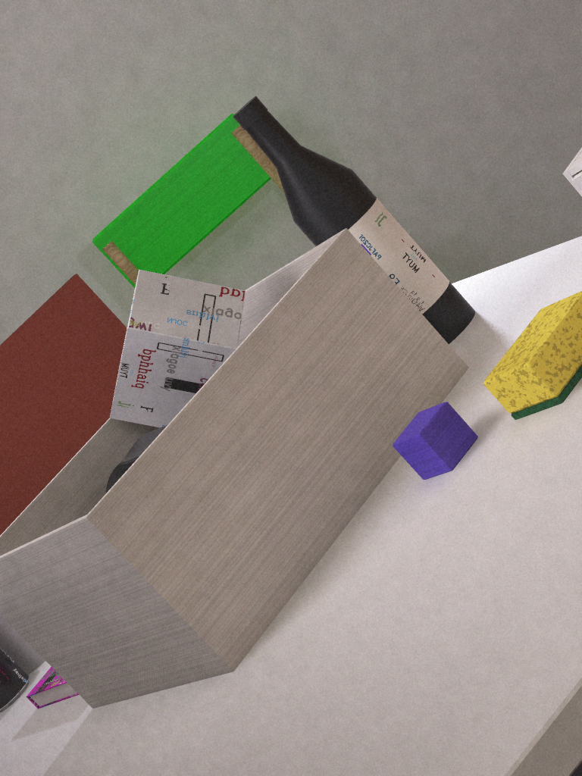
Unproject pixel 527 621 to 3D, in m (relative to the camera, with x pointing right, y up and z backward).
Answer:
(0.141, -0.139, -1.043)

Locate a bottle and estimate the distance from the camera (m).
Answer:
[353, 207], 1.673 m

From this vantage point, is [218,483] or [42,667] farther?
[42,667]

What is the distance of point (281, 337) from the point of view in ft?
4.864

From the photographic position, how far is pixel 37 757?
5.215 ft

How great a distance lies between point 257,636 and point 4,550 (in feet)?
0.981

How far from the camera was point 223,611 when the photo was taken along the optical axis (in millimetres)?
1383

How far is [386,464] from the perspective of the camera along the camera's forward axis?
59.27 inches

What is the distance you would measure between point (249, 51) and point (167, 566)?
2929 millimetres

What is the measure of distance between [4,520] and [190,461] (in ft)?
4.167

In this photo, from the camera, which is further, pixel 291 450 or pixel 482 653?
pixel 291 450

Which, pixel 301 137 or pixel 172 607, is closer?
pixel 172 607

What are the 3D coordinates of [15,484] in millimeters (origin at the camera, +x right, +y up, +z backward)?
(-414, -145, -2630)

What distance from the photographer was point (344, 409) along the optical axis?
1497 mm

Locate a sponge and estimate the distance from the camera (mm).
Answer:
(541,361), 1313 mm

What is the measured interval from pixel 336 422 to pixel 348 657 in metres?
0.317

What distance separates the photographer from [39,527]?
62.96 inches

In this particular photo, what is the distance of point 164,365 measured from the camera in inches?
62.50

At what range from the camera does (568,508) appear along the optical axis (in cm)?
113.8
